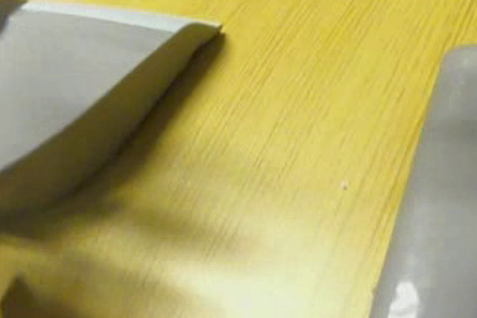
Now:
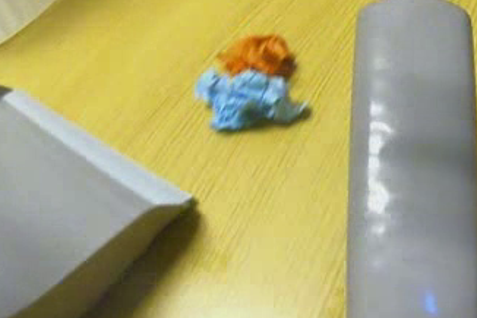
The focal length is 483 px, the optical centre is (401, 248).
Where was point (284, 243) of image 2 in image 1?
[401, 30]
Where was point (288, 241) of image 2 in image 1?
[404, 29]
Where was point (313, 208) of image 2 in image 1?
[424, 7]
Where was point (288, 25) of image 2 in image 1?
out of view
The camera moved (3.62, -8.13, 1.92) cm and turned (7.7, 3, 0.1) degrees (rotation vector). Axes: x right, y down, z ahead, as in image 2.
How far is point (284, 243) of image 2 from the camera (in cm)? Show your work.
Same point in image 1: (401, 30)
Lens distortion: too large to triangulate
Depth: about 19.2 cm
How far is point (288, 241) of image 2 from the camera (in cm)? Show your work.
Same point in image 1: (404, 29)
Lens distortion: too large to triangulate
Depth: about 19.2 cm
